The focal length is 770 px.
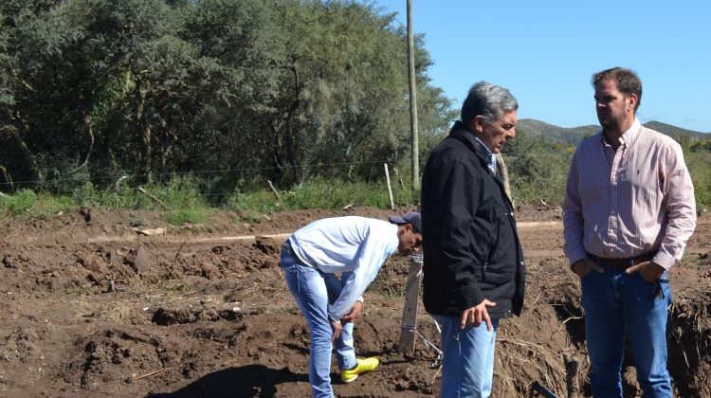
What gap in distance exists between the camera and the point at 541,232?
15.5 metres

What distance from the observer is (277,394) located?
570 cm

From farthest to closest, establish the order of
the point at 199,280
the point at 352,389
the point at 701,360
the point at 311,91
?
the point at 311,91 > the point at 199,280 > the point at 701,360 > the point at 352,389

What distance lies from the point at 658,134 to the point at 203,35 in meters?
15.7

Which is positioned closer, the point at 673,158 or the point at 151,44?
the point at 673,158

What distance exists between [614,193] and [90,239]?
11.5 meters

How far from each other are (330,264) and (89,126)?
618 inches

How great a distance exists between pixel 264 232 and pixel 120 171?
17.7 feet

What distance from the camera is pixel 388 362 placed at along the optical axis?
6012 mm

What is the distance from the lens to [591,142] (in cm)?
436

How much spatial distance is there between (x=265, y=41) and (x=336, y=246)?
14467 mm

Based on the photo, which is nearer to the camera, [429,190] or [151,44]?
[429,190]

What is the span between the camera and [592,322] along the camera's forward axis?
4.31 m

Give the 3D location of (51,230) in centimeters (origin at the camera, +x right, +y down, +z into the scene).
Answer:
(-546, 57, 1382)

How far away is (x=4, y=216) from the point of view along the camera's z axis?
1471 cm

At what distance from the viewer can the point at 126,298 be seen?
9031mm

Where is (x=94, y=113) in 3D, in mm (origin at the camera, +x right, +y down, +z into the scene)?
(-6624, -2176, 19500)

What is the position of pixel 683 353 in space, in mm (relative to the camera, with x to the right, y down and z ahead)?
(2869, 1354, 6715)

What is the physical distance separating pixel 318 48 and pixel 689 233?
1738cm

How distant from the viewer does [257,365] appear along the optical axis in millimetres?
6035

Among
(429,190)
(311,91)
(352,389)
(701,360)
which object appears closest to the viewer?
(429,190)

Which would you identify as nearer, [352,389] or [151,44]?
[352,389]

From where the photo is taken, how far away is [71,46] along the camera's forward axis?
680 inches
